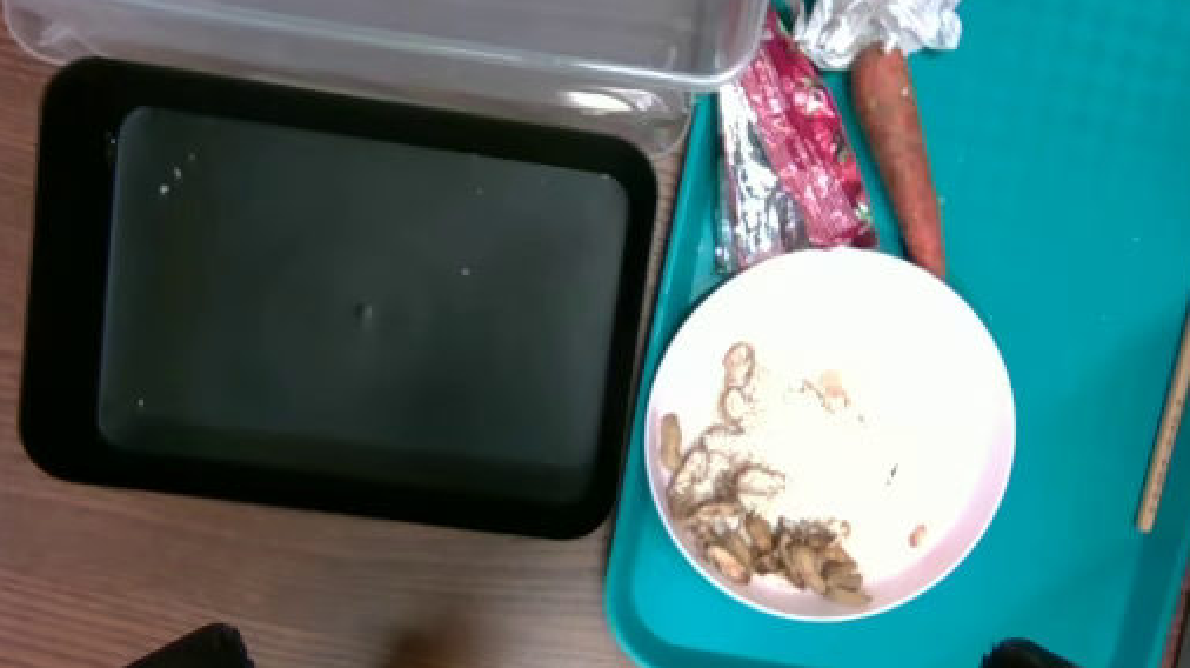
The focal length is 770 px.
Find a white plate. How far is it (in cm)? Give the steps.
Position in the image: (843, 311)
Edge pixels: (645, 435), (1012, 435)
Apparent size = 1012 - 645 = 367 px
Actual size ≈ 18.6 cm
Depth = focal length · actual size / apparent size = 770 · 18.6 / 367 = 39.0 cm
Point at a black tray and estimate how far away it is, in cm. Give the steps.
Position in the image: (342, 269)
Edge pixels: (33, 263), (637, 339)
Apparent size = √((637 - 33)² + (339 - 263)²) = 609 px
Actual size ≈ 27.7 cm
Depth = focal length · actual size / apparent size = 770 · 27.7 / 609 = 35.0 cm
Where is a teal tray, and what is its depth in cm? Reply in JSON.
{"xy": [1082, 99], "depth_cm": 38.9}
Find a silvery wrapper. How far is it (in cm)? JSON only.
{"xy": [890, 10], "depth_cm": 34.9}
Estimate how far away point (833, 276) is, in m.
0.373
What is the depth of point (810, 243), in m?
0.366
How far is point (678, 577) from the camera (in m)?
0.401
